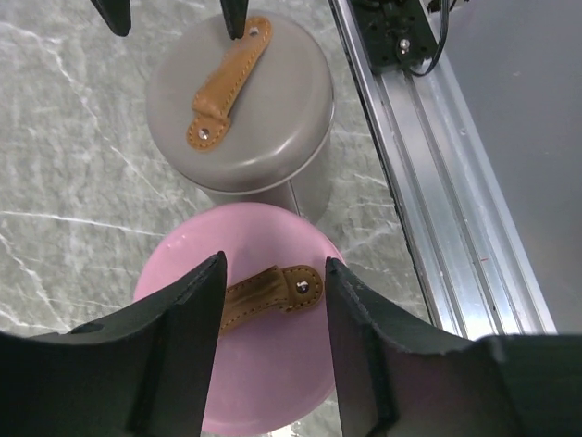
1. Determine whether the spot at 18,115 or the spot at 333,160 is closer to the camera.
spot at 333,160
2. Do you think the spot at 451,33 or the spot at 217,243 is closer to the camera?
spot at 217,243
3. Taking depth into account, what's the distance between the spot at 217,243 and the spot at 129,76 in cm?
32.7
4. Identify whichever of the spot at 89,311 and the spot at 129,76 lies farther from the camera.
spot at 129,76
